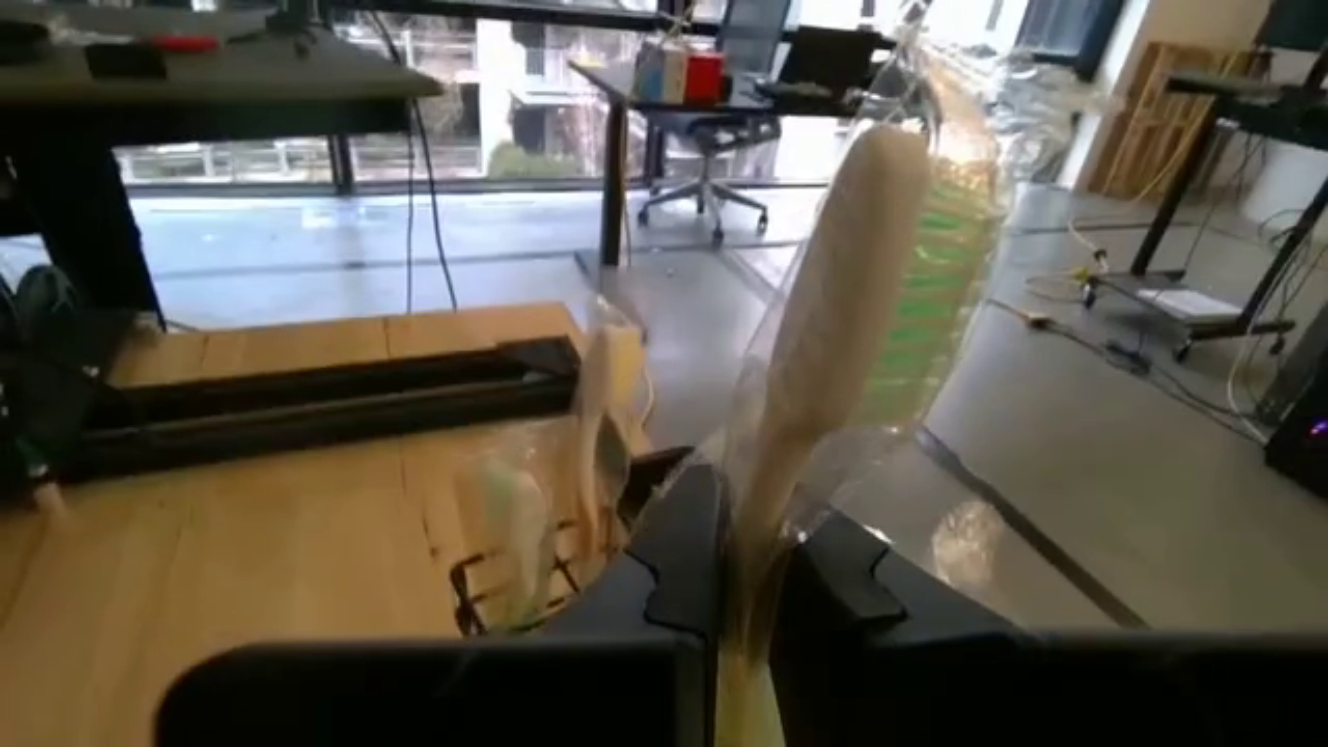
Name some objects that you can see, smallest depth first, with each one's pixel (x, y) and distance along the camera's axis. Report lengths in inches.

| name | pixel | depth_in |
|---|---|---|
| black metal rail | [156, 428] | 17.1 |
| black desk | [61, 125] | 24.4 |
| black desk | [615, 81] | 84.1 |
| computer monitor | [839, 61] | 93.4 |
| black desk | [1283, 113] | 94.2 |
| wooden pallet | [1148, 140] | 176.1 |

